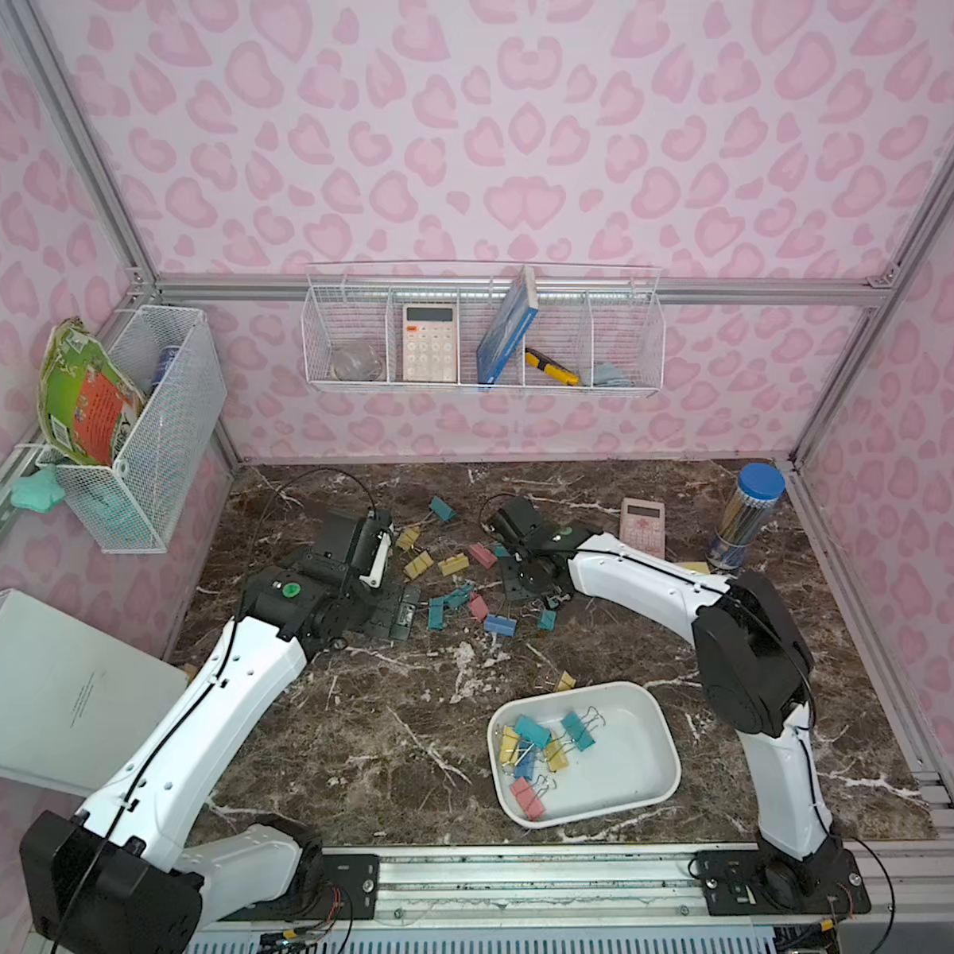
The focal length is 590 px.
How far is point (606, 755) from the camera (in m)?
0.855
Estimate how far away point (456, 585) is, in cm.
104.0
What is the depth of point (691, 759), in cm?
84.9
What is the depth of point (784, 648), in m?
0.563
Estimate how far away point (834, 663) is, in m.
0.942
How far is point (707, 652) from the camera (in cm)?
53.7
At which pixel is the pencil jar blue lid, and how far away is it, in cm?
(760, 485), 92.7 cm
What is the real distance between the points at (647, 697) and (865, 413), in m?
0.681
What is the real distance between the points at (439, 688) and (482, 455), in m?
0.526
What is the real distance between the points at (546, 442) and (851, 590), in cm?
62.8
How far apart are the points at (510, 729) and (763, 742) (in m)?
0.382
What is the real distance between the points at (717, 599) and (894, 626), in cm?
67.0
